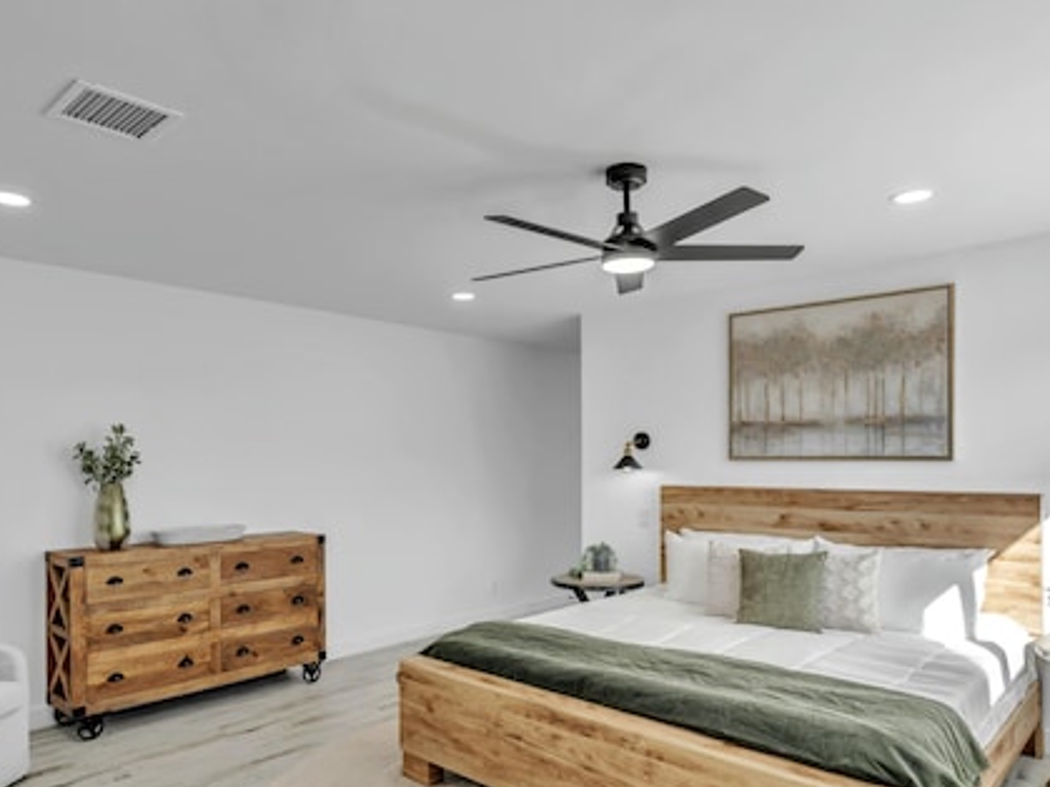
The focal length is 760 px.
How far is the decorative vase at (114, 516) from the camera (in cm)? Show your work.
Edges: (112, 482), (112, 550)
Real span ≈ 37.7 cm
Apparent span = 550 − 482 = 68 px
Distance = focal length × real span / apparent span = 760 × 37.7 / 68 = 421.4 cm
